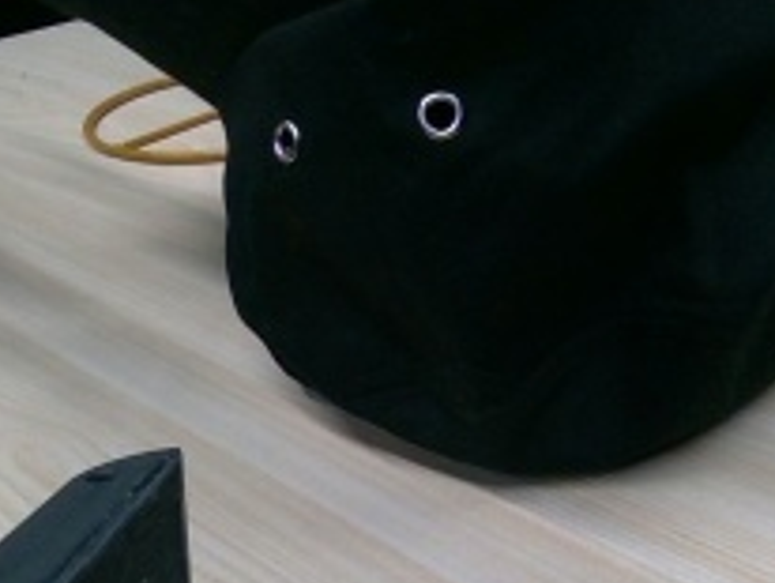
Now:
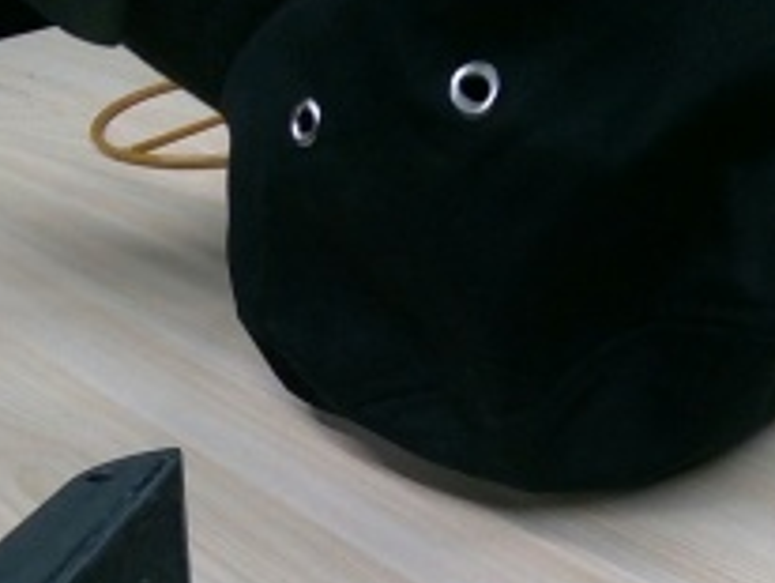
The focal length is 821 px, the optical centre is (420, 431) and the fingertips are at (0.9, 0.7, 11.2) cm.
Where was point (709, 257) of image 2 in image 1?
[668, 256]
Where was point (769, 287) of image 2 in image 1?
[726, 282]
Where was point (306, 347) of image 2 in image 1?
[297, 345]
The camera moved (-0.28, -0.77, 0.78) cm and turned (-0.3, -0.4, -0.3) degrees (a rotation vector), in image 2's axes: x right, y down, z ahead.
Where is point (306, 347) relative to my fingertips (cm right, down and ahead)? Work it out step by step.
Match in image 1: (297, 345)
Lens distortion: small
Without the rotation = (297, 345) rotated by (0.3, 0.4, 0.3) degrees = (303, 340)
Shift in y = 340 - 347 = -7 px, too small to triangulate
Depth by eye ~ 20.7 cm
Right of the camera = (x - centre x) * depth / focal length = (306 - 420) * 20.7 / 821 = -2.9 cm
Down from the camera = (y - centre y) * depth / focal length = (347 - 431) * 20.7 / 821 = -2.1 cm
From the fingertips = (right, down, depth) - fingertips = (-2.9, -2.1, 20.7) - (0.9, 0.7, 11.2) = (-3.8, -2.8, 9.5) cm
Between the fingers? no
